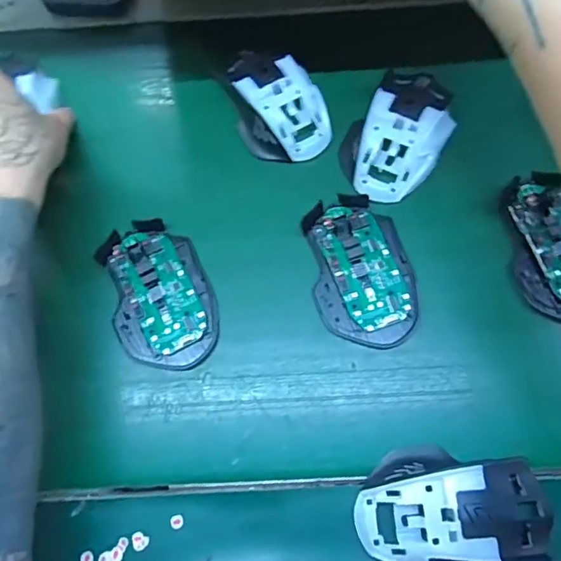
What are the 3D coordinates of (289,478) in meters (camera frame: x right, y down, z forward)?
(0.006, 0.134, 0.341)

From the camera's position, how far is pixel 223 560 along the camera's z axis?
0.327m

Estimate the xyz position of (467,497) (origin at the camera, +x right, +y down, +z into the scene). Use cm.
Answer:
(11.0, 12.8, 29.7)

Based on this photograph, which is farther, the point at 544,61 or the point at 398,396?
the point at 398,396

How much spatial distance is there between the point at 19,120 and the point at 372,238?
0.261 meters

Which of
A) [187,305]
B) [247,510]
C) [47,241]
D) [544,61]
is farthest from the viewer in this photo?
[47,241]

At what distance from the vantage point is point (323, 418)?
0.349 metres

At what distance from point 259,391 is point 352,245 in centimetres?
12.8

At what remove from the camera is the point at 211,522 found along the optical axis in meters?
0.331

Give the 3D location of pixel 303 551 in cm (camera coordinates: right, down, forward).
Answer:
(1.5, 18.0, 33.5)

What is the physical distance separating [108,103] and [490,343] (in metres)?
0.409

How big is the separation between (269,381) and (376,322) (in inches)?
3.42

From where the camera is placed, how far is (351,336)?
0.363 metres

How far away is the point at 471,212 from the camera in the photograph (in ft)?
1.428

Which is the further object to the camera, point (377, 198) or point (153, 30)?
point (153, 30)

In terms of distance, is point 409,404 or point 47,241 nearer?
point 409,404

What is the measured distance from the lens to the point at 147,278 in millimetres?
376

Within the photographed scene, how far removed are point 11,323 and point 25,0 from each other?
1.194ft

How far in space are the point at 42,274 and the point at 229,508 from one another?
0.229m

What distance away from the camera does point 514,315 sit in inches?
16.72

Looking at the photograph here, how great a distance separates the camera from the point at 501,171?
0.411 metres

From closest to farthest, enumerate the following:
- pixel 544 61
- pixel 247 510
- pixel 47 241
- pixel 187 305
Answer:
pixel 544 61 < pixel 247 510 < pixel 187 305 < pixel 47 241

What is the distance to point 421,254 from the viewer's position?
0.464 meters
